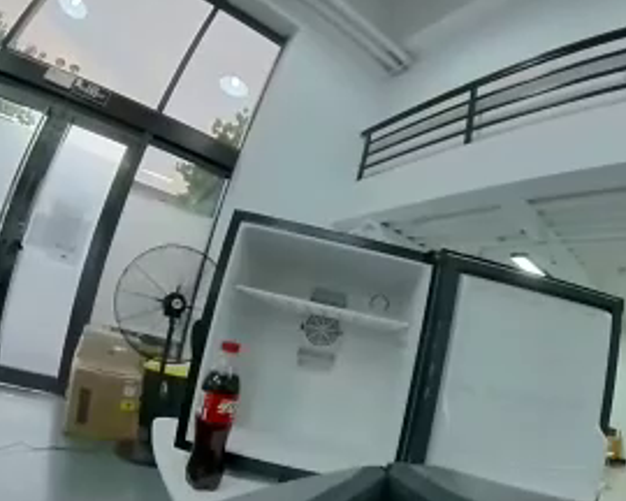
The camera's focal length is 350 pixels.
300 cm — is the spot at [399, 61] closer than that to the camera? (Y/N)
N.
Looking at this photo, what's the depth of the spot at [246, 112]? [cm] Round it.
397
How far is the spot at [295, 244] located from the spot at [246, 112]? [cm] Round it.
368
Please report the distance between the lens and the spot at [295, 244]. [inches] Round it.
28
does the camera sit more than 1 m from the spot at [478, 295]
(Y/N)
N.
